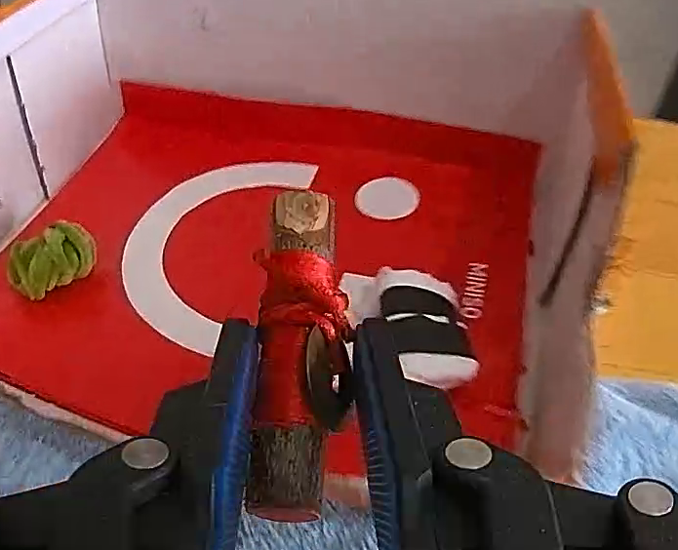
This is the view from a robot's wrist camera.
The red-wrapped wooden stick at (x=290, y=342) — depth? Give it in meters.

About 0.115 m.

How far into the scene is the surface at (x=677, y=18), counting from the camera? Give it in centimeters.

100.6 cm.

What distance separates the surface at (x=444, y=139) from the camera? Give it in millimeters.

Roughly 300 mm.

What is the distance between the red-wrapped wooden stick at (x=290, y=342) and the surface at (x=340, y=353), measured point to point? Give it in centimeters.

~1.1 cm

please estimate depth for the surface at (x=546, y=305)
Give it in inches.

9.3 in or so.

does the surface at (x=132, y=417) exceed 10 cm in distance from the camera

yes

